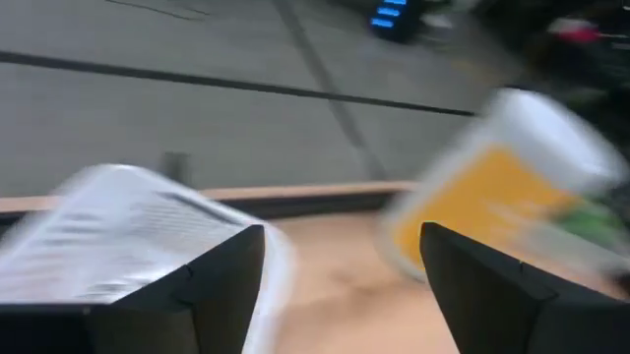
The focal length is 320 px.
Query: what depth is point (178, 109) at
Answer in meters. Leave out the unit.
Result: 1.64
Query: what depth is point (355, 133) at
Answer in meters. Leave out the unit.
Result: 2.13
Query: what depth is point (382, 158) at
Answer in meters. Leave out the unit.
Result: 2.05
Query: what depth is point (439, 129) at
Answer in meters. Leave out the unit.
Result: 2.64
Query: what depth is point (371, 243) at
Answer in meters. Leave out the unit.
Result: 0.38
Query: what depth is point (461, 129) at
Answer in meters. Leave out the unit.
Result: 2.82
